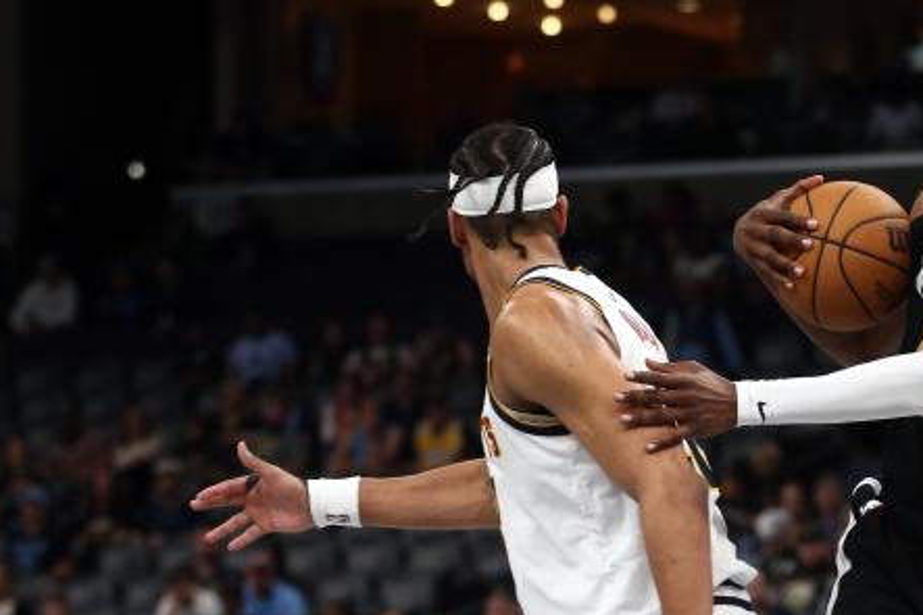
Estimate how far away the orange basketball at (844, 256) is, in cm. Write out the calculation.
Edge pixels: (842, 180), (842, 334)
True size ≈ 30.0 cm
Size in the image = 334 - 180 = 154 px
Focal length ≈ 2900 px
Depth = focal length · true size / size in the image = 2900 · 30.0 / 154 = 564.9 cm
